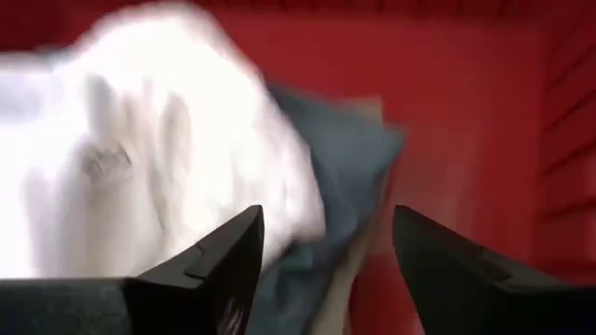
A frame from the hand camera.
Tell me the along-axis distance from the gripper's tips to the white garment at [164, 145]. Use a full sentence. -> Projected onto the approach axis, the distance from the fingertips to the white garment at [164, 145] comes to 8.7 centimeters.
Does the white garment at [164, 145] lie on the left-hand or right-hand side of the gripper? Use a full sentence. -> To grasp the white garment at [164, 145], the jaws have to slide left.
